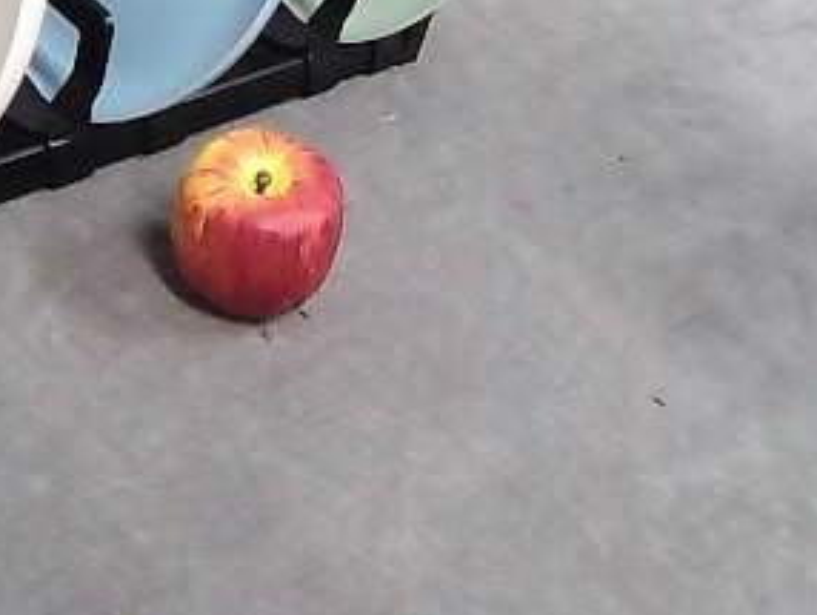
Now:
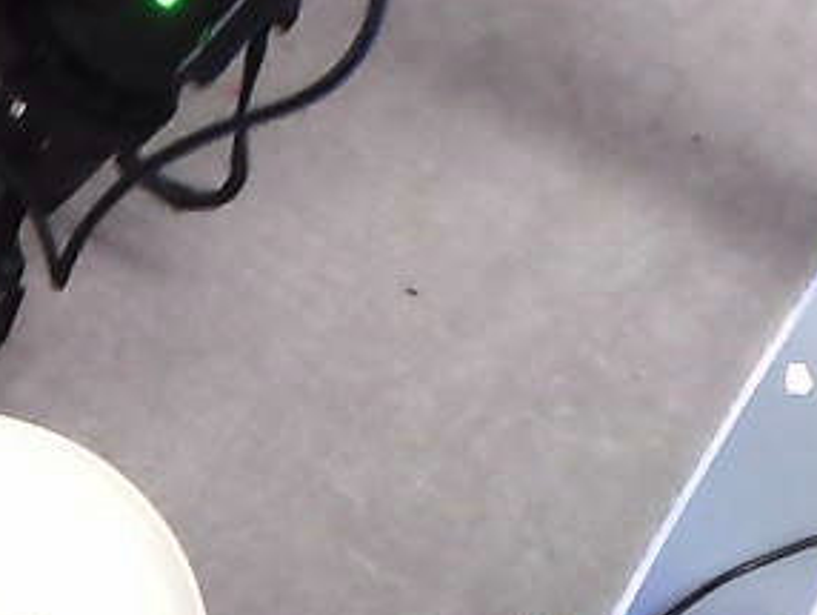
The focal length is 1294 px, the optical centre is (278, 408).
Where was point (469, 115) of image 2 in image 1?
[717, 286]
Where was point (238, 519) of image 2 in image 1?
[499, 529]
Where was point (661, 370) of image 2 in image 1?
out of view
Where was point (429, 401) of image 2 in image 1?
[669, 490]
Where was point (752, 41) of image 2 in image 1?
out of view
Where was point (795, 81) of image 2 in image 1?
out of view
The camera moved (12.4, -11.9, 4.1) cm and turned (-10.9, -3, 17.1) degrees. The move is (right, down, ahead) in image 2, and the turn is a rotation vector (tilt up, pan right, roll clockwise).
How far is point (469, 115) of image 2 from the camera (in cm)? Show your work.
In image 1: (717, 286)
Lens distortion: small
Corrected for the turn = (717, 286) rotated by (10.9, 3, -17.1) degrees = (719, -117)
Disparity in x = 719 − 469 = 250 px
Pixels from centre = 719 − 278 = 441 px
Depth = (focal length × move right − pixels from centre × move ahead) ÷ disparity = (1294 × 12.4 − 441 × 4.1) ÷ 250 = (16045.6 − 1808.1) ÷ 250 = 14237.5 ÷ 250 = 57.0 cm
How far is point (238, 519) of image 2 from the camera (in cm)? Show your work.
In image 1: (499, 529)
Lens distortion: small
Corrected for the turn = (499, 529) rotated by (10.9, 3, -17.1) degrees = (559, 204)
Disparity in x = 559 − 238 = 321 px
Pixels from centre = 559 − 278 = 281 px
Depth = (focal length × move right − pixels from centre × move ahead) ÷ disparity = (1294 × 12.4 − 281 × 4.1) ÷ 321 = (16045.6 − 1152.1) ÷ 321 = 14893.5 ÷ 321 = 46.4 cm
